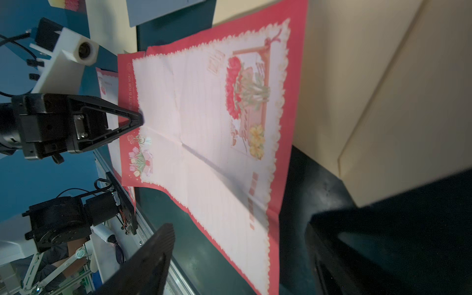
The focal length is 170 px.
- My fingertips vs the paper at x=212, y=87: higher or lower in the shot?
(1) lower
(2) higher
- (1) lower
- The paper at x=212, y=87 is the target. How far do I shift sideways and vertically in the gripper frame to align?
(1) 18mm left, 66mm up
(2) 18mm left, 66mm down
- (1) 18mm left, 66mm up
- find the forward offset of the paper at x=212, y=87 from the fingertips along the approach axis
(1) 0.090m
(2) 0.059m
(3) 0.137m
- (2) 0.059m
